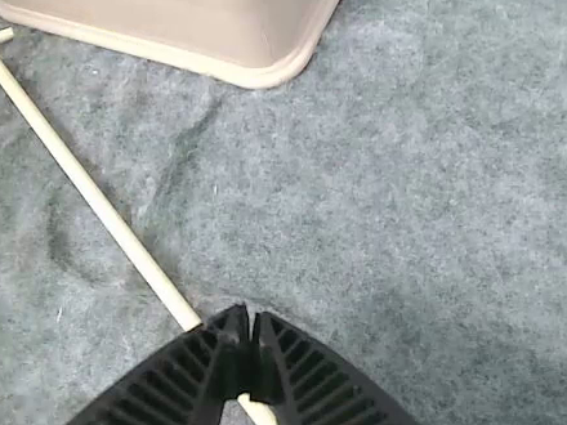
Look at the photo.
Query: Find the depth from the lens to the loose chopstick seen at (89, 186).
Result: approx. 20.2 cm
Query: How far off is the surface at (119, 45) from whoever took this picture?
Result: approx. 22.3 cm
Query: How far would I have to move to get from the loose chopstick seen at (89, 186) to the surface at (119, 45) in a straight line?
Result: approx. 5.8 cm
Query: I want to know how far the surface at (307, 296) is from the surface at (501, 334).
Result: approx. 5.6 cm
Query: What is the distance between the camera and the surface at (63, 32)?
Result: approx. 23.2 cm
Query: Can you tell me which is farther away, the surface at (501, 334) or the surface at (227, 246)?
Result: the surface at (227, 246)
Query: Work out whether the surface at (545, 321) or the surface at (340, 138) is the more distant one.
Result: the surface at (340, 138)
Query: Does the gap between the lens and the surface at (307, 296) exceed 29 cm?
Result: nope
